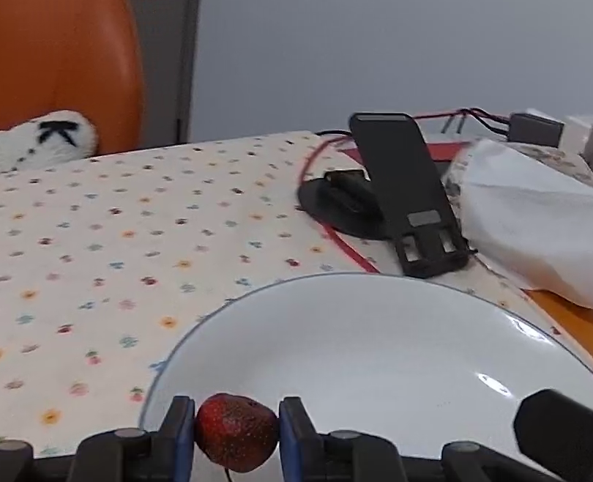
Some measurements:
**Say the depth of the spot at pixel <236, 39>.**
148 centimetres

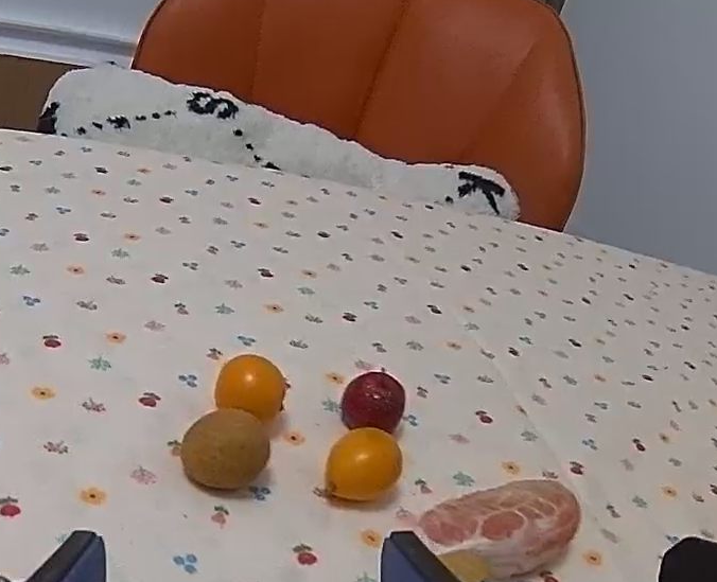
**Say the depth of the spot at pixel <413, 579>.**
12 centimetres

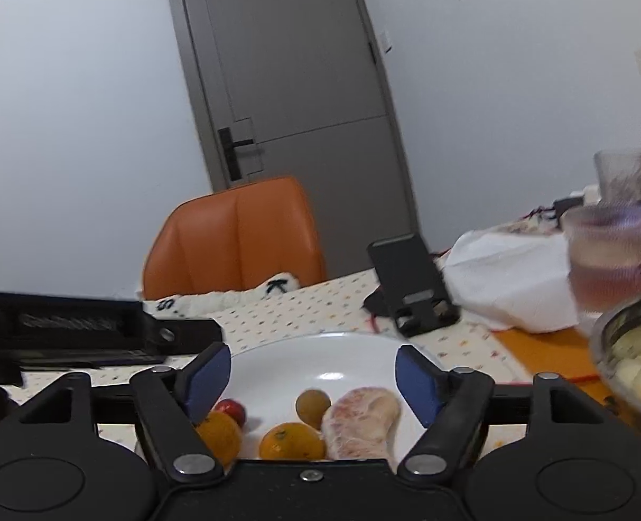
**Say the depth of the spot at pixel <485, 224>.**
122 centimetres

